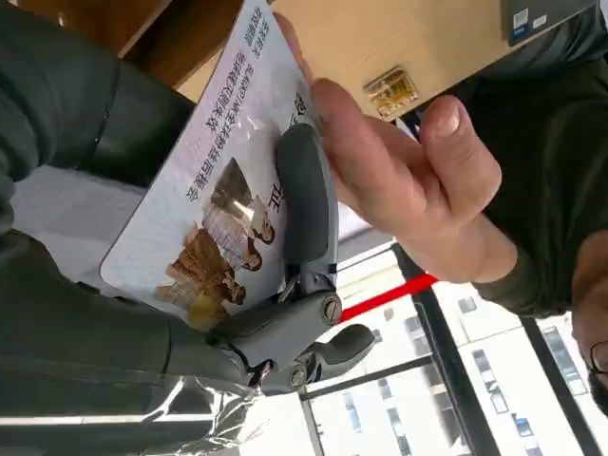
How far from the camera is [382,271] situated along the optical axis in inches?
141.68

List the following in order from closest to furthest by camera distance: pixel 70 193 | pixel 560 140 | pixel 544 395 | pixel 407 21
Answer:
1. pixel 407 21
2. pixel 560 140
3. pixel 70 193
4. pixel 544 395

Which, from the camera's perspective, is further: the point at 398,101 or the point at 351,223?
the point at 351,223

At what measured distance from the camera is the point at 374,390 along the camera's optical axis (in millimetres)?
3335

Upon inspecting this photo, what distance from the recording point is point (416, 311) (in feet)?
10.883

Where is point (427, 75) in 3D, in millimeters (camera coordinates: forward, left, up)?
(536, -161, 199)

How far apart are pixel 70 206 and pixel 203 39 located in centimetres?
190.2

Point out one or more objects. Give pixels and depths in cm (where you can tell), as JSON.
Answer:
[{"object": "small gold sensor block", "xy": [390, 90], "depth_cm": 53.3}, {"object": "card", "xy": [210, 203]}]

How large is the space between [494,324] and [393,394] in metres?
0.960

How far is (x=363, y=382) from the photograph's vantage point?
3.396m

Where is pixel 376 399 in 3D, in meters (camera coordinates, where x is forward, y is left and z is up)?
(3.312, -0.587, -1.391)

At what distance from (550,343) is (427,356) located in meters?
0.871

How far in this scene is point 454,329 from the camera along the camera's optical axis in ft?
10.167

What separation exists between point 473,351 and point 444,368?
24.7 centimetres

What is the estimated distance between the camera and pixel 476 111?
81.4 centimetres

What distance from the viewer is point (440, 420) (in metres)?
3.056

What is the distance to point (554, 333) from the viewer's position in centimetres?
277.6

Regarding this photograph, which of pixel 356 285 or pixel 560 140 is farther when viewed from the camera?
pixel 356 285
